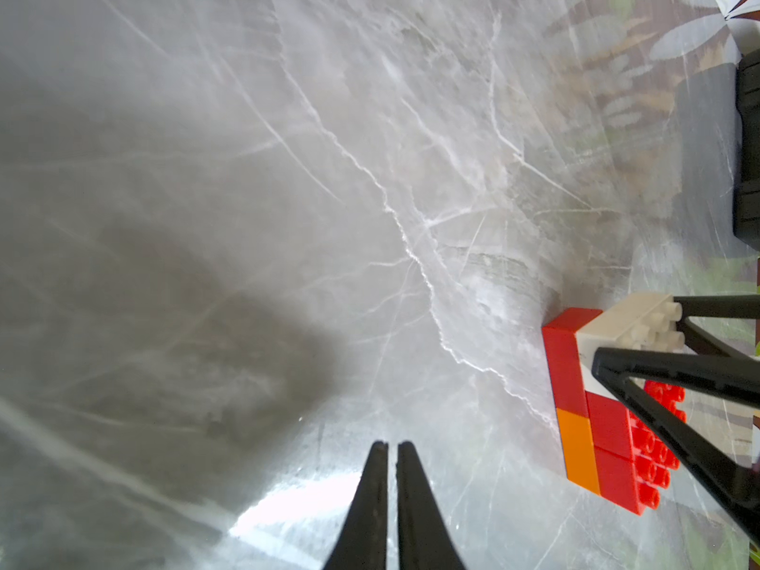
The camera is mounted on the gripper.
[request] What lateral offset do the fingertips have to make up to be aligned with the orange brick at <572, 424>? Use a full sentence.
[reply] Measured left/right from the fingertips, the orange brick at <572, 424> sits 10.6 cm to the right.
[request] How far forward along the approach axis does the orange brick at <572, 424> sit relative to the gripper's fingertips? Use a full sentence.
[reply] The approach depth from the fingertips to the orange brick at <572, 424> is about 6.9 cm.
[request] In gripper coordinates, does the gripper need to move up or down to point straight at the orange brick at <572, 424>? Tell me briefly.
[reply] It's down in the gripper's frame.
